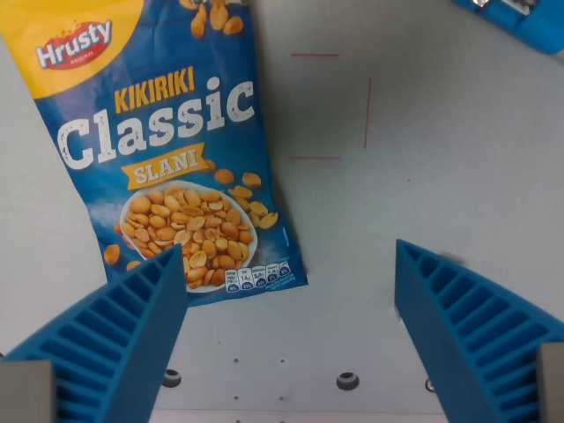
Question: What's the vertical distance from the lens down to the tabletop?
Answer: 34.4 cm

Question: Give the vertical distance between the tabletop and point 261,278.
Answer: 2.7 cm

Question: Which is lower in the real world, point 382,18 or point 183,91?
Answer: Point 382,18

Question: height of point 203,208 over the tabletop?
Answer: 3.5 cm

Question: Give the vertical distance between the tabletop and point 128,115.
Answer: 3.6 cm

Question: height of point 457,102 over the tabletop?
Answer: 0.0 cm

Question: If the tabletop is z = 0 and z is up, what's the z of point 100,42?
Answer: 3.5 cm

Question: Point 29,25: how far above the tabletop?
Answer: 3.4 cm

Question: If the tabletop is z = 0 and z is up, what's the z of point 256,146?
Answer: 4.3 cm

